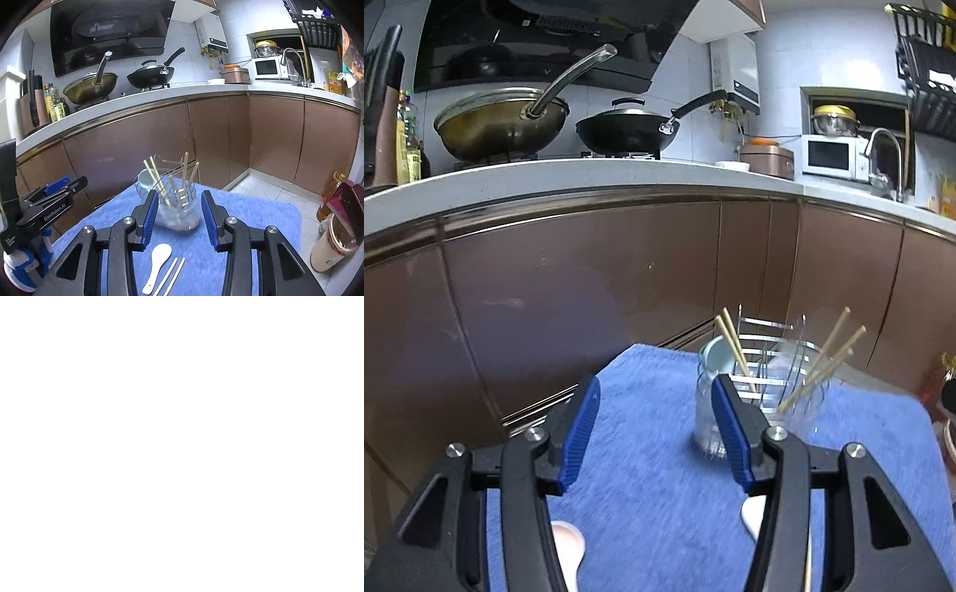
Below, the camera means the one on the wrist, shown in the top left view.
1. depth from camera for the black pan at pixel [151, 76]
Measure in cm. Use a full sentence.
In camera coordinates, the black pan at pixel [151, 76] has a depth of 71.1 cm.
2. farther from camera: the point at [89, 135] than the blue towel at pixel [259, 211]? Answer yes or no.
yes
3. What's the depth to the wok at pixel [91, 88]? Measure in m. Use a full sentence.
The range from the camera to the wok at pixel [91, 88] is 0.520 m.
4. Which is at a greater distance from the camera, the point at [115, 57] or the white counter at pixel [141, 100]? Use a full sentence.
Between the point at [115, 57] and the white counter at pixel [141, 100], the greater distance from the camera belongs to the point at [115, 57].
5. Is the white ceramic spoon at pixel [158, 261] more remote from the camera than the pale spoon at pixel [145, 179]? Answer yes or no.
no
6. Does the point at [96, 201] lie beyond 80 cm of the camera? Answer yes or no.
no
